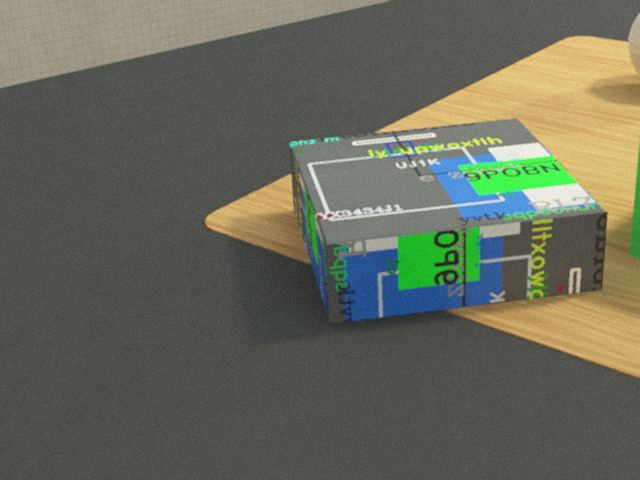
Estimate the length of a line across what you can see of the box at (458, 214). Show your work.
Actual size ≈ 14.4 cm
Opposite edges: (302, 234), (593, 197)
Apparent size = √((593 − 302)² + (234 − 197)²) = 293 px
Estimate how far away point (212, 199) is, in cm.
60.8
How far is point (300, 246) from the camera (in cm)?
54.6
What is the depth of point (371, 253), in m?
0.46
